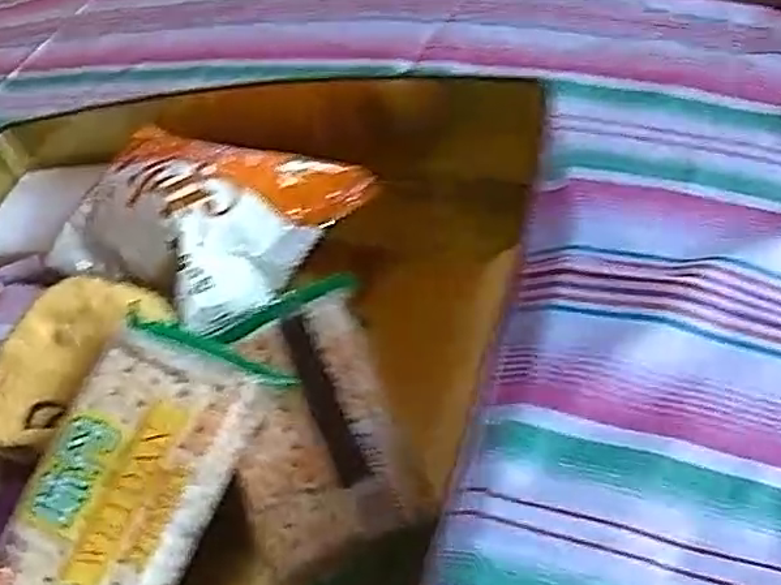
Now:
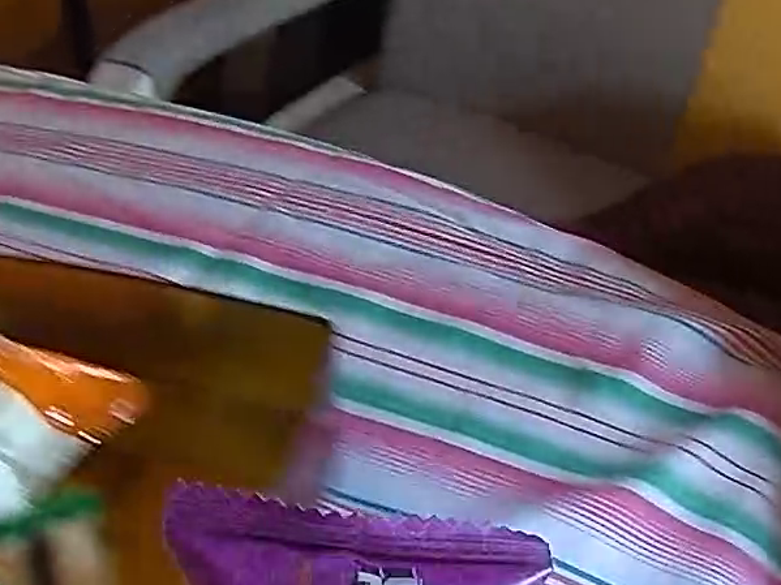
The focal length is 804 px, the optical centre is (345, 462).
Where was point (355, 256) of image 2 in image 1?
[548, 45]
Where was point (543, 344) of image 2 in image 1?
[746, 98]
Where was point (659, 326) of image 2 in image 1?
out of view
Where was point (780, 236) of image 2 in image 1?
out of view
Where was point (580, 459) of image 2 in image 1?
out of view
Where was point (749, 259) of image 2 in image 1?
out of view
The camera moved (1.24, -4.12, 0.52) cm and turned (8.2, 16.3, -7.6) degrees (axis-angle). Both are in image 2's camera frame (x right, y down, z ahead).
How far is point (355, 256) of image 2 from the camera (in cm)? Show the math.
Match in image 1: (548, 45)
Lens distortion: too large to triangulate
Depth by eye ≈ 37.7 cm
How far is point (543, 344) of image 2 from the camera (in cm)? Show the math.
Match in image 1: (746, 98)
Lens distortion: too large to triangulate
Depth by eye ≈ 34.2 cm
